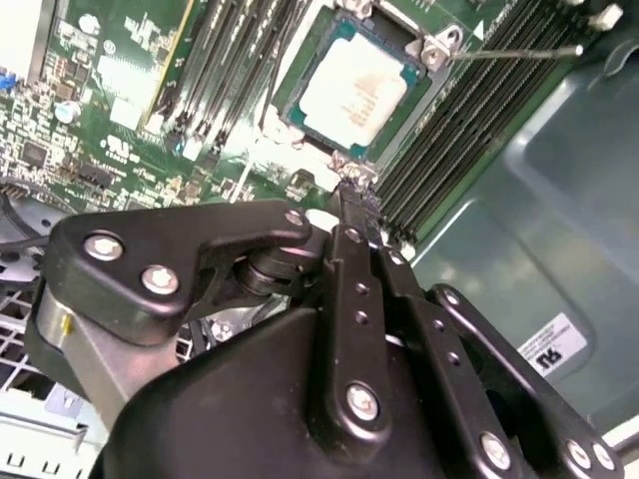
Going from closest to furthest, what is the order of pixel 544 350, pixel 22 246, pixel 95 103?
pixel 544 350 → pixel 95 103 → pixel 22 246

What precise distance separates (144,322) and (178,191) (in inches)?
6.89

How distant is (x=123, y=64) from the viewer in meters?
0.189

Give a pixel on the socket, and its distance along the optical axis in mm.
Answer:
(291,111), 200 mm

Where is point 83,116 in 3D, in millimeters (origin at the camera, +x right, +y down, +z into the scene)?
(-121, -62, 202)

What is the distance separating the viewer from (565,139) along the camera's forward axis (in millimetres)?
190

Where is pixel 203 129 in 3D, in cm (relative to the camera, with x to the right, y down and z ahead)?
(-5.9, -5.6, 20.3)

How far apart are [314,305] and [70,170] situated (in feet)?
0.619

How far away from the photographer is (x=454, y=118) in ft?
0.689

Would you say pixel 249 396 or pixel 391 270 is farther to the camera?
pixel 391 270

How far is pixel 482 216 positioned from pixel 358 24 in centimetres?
11.8

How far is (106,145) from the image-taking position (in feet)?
0.692

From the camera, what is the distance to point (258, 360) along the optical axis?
0.069 m

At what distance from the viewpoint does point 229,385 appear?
6.2 cm

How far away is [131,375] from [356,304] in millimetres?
46

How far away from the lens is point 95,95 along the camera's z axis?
19.7 centimetres

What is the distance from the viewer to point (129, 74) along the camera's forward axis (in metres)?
0.192

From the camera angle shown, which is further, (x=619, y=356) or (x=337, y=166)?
(x=337, y=166)
